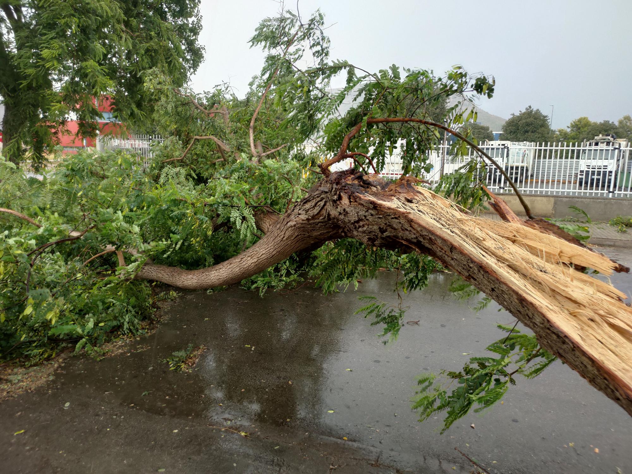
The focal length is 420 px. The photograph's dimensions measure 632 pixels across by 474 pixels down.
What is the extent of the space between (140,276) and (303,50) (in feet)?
9.64

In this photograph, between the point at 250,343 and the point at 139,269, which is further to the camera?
the point at 250,343

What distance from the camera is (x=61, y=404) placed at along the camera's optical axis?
10.0 feet

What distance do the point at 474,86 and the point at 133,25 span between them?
10.6 metres

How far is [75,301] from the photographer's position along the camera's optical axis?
371 cm

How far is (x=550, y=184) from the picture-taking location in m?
11.7

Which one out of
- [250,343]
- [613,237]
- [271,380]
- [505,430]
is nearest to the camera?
[505,430]

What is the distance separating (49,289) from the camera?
335cm

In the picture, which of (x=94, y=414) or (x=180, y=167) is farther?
(x=180, y=167)

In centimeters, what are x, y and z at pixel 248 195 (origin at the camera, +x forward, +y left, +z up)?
(398, 64, 39)

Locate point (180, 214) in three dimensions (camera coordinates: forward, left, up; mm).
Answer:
(3893, 1256, 210)

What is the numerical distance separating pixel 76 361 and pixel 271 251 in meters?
2.03

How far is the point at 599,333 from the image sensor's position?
1550mm

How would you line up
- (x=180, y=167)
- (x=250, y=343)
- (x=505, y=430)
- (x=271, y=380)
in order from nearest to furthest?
(x=505, y=430) < (x=271, y=380) < (x=250, y=343) < (x=180, y=167)

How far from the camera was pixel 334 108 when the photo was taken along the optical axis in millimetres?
3361

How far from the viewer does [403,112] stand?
361 cm

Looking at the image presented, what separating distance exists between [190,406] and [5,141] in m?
9.76

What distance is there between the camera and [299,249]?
352 centimetres

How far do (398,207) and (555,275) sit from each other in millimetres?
831

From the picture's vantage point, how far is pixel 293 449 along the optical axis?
8.66 ft

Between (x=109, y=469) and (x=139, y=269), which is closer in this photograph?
(x=109, y=469)

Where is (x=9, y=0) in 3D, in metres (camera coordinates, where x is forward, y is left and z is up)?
(8.68, 6.35, 4.90)

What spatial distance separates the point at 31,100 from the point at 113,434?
9.22m
